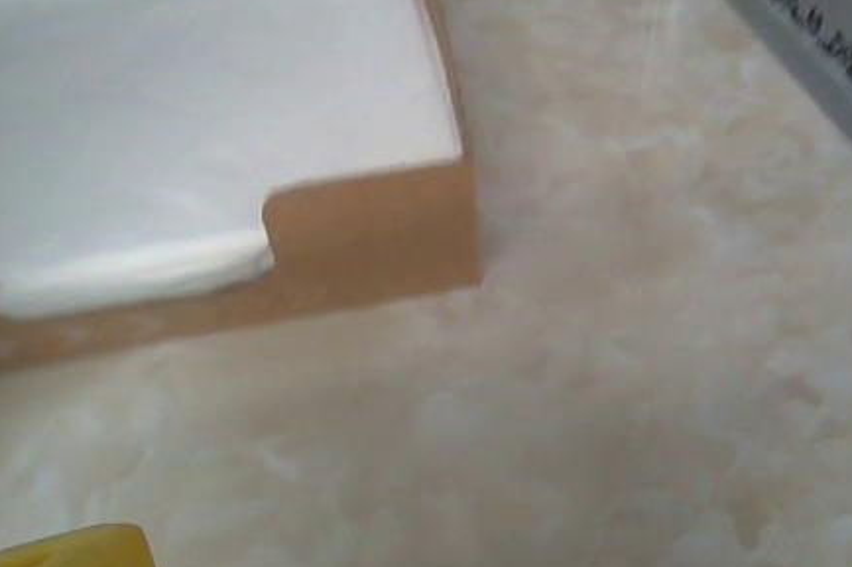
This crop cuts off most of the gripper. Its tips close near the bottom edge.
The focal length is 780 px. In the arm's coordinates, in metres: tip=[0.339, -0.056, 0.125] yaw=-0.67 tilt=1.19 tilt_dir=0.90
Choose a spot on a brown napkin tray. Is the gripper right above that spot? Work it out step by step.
Brown napkin tray: pixel (376, 233)
Spot straight below the gripper: below the picture
Error right in the picture ≈ -0.047 m
Error up in the picture ≈ 0.130 m
Picture right, in the arm's axes = (cos(yaw), sin(yaw)) = (cos(-0.67), sin(-0.67)) = (0.784, -0.621)
Picture up, in the arm's axes = (-sin(yaw), cos(yaw)) = (0.621, 0.784)
Move = error right × picture right + error up × picture up = -0.047 × (0.784, -0.621) + 0.130 × (0.621, 0.784) = (0.044, 0.131) m
Goal = tip + move = (0.339, -0.056) + (0.044, 0.131) = (0.383, 0.075) m
Length of the move = √(0.044² + 0.131²) = 0.138 m
Lined up (within 0.02 m)? 0.138 ≥ 0.02, so no
